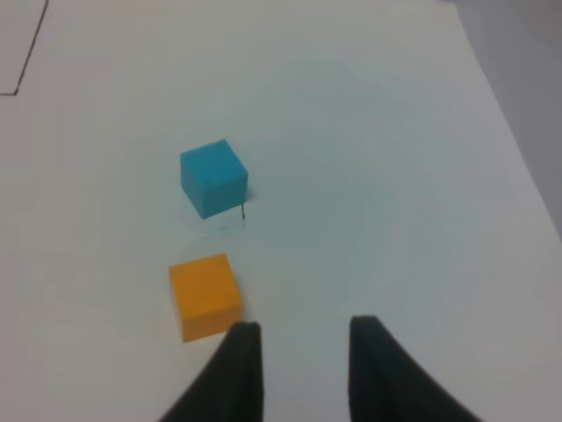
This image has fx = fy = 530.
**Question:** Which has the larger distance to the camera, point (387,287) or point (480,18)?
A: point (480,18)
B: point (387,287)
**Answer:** A: point (480,18)

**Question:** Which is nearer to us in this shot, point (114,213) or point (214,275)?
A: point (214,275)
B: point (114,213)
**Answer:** A: point (214,275)

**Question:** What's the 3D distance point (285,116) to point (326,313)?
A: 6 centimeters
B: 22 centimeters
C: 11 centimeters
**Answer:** B: 22 centimeters

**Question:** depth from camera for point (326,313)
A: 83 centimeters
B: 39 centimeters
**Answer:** B: 39 centimeters

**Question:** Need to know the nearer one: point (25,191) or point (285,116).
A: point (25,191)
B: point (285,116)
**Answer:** A: point (25,191)

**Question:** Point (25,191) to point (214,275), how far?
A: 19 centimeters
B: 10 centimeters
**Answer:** A: 19 centimeters

